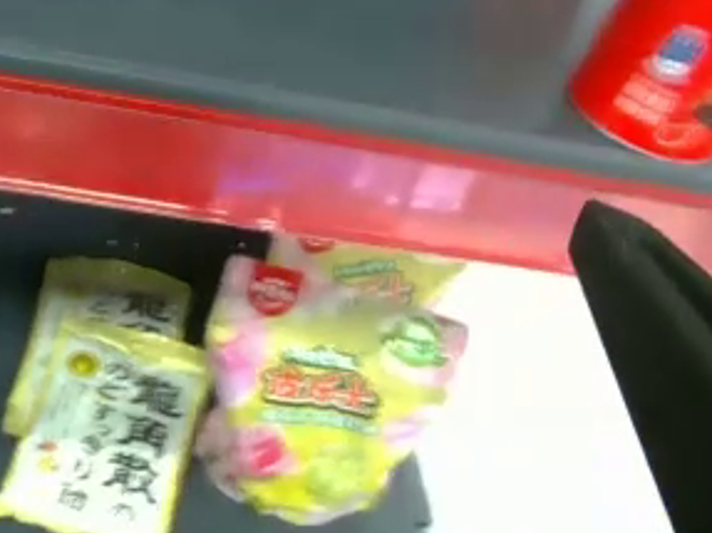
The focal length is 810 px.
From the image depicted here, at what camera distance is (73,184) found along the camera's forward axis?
0.898 feet

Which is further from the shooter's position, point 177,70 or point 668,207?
point 668,207

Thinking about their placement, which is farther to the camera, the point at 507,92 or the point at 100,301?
the point at 100,301

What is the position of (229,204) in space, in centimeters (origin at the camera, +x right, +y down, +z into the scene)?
(-4.6, -2.2, 29.2)

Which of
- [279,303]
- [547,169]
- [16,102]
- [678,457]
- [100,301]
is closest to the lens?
[678,457]

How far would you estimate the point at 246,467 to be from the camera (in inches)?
24.27

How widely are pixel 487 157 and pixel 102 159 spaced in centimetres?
14.0

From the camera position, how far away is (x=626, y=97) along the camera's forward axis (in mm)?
333

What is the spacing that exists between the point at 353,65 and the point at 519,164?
0.073 meters

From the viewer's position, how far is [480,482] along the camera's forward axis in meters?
1.463

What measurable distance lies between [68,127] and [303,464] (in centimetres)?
40.7

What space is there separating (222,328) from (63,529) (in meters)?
0.187

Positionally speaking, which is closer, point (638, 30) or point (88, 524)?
point (638, 30)

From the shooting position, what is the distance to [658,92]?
1.072 ft

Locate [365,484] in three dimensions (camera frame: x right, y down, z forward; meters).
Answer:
(0.005, 0.171, 0.654)

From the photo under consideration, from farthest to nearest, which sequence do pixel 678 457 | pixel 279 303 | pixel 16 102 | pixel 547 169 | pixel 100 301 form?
pixel 100 301
pixel 279 303
pixel 547 169
pixel 16 102
pixel 678 457

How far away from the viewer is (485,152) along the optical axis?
12.35 inches

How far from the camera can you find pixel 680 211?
0.342 metres

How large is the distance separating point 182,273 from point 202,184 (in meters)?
0.481

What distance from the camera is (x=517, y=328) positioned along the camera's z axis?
1626 mm

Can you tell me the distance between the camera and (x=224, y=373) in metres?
0.577

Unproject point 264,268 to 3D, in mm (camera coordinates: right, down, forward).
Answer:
(-65, 2, 566)

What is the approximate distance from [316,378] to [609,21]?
12.42 inches
